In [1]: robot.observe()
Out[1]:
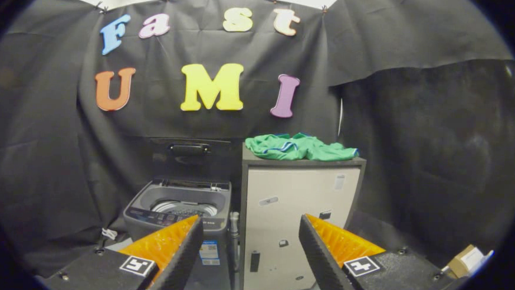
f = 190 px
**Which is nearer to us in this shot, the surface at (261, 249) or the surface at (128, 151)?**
The surface at (261, 249)

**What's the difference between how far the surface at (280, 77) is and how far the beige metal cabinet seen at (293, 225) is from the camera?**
~50.5 centimeters

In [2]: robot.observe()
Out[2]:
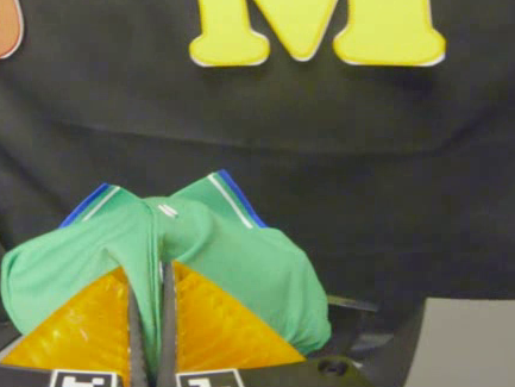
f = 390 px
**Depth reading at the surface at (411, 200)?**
~70.1 centimeters

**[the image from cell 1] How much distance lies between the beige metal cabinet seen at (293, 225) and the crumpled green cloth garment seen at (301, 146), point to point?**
~30.1 centimeters

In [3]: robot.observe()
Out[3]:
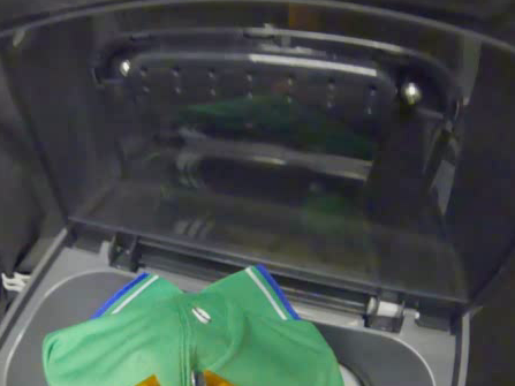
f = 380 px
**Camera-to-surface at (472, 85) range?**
~16.4 centimeters

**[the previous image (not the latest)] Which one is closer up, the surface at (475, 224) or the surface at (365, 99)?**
The surface at (365, 99)

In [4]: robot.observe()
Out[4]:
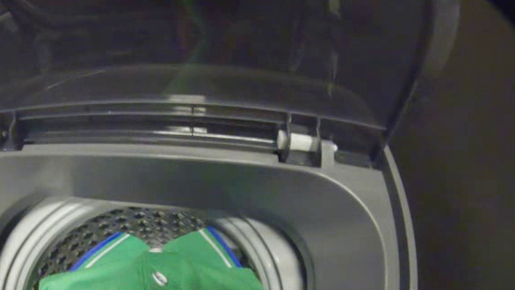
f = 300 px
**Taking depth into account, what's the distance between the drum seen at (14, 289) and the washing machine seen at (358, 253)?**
~29.1 centimeters

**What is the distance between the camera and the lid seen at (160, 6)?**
~14.4 centimeters

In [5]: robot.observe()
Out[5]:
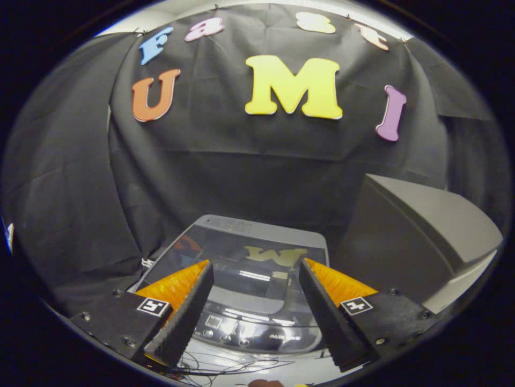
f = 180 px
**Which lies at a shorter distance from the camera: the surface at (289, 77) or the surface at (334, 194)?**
The surface at (289, 77)

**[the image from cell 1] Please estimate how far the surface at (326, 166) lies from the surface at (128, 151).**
~115.4 centimeters

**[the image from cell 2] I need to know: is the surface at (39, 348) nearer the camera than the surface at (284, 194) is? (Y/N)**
Y

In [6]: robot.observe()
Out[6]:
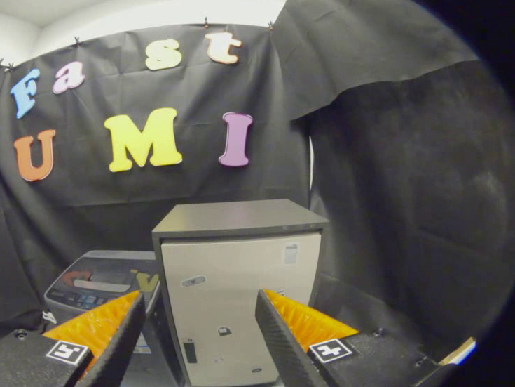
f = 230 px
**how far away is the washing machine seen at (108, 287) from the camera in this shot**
~61.9 centimeters

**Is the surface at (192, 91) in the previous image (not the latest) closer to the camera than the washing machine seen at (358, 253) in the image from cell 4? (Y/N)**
N

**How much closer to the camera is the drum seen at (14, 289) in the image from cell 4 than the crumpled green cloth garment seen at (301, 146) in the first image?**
40.4 centimeters

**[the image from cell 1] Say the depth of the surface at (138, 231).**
~53.9 centimeters

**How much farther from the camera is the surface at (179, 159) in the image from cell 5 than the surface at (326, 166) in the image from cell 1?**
20.5 centimeters

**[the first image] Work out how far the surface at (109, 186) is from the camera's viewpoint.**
~105.0 centimeters

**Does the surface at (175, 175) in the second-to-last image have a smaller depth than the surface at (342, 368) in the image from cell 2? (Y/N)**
N

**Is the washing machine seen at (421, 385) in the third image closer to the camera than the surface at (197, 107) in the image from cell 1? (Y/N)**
Y

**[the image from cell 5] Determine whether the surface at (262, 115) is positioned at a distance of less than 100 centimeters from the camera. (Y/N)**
Y

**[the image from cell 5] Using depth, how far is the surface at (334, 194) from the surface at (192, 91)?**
~77.6 centimeters

